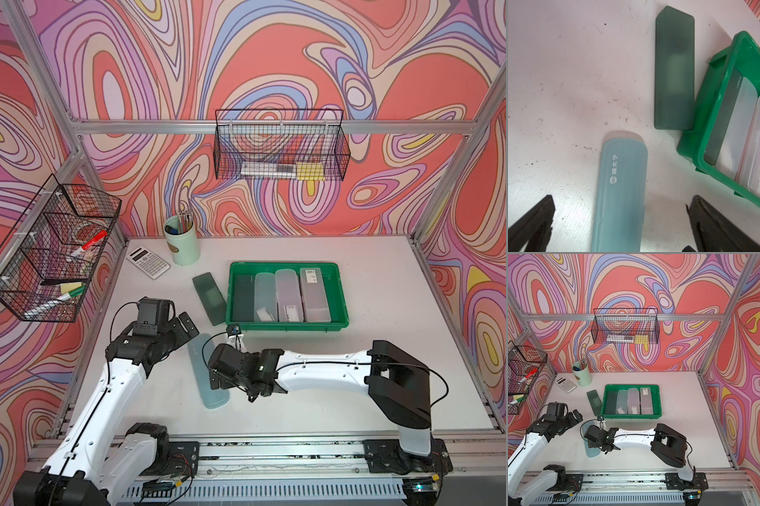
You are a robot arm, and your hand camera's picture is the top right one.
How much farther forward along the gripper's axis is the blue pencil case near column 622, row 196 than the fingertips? approximately 0.077 m
